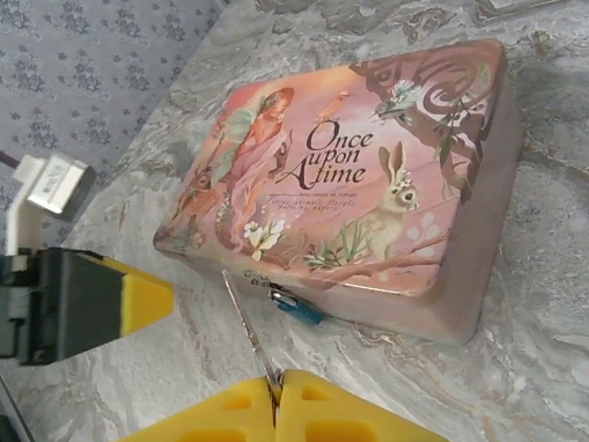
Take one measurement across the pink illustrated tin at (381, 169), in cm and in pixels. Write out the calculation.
Actual size ~ 25.0 cm
Opposite edges: (214, 126), (508, 202)
Size in pixels = sqrt((508 - 214)**2 + (202 - 126)**2) = 304 px
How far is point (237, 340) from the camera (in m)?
0.389
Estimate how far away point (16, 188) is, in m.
0.689
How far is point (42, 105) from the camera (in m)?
0.688
